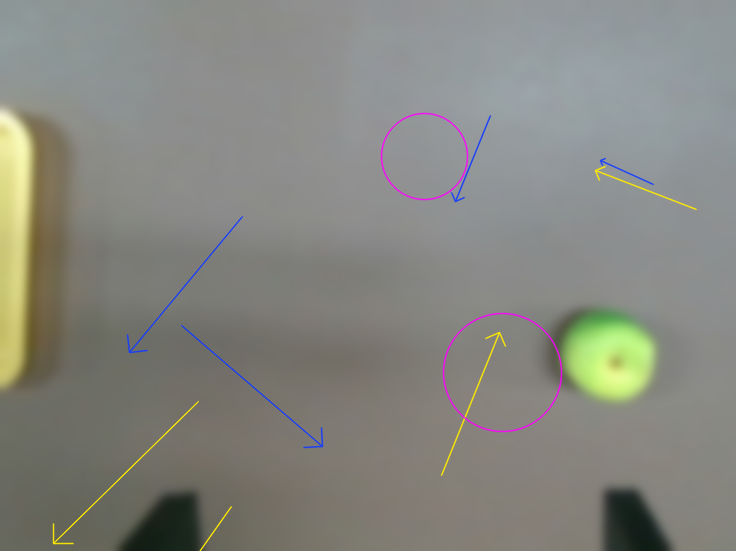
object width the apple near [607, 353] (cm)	8.4
